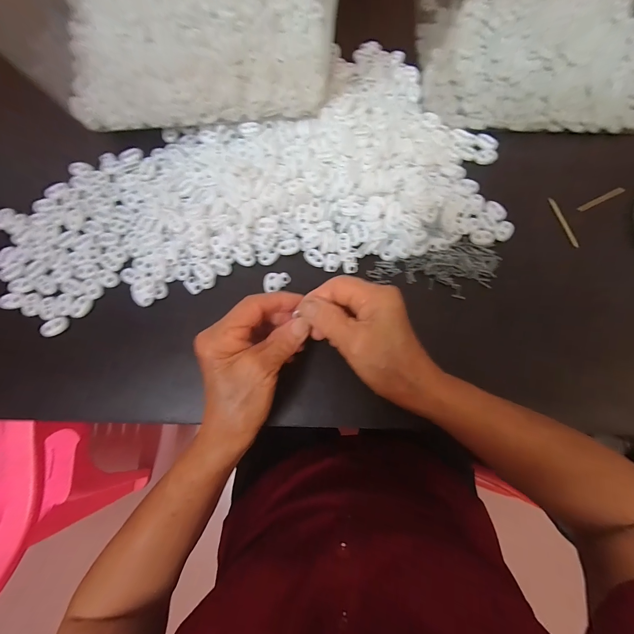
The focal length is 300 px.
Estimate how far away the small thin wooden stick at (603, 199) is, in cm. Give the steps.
Endpoints: (578, 211), (624, 188)
Real size ~ 5.6 cm
Size in pixels = sqrt((624 - 578)**2 + (211 - 188)**2) = 51 px
Distance = focal length * real size / size in pixels = 300 * 5.6 / 51 = 32.9 cm
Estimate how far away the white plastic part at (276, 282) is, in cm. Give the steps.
Endpoints: (262, 282), (290, 282)
Real size ~ 2.8 cm
Size in pixels = 290 - 262 = 28 px
Distance = focal length * real size / size in pixels = 300 * 2.8 / 28 = 30.0 cm
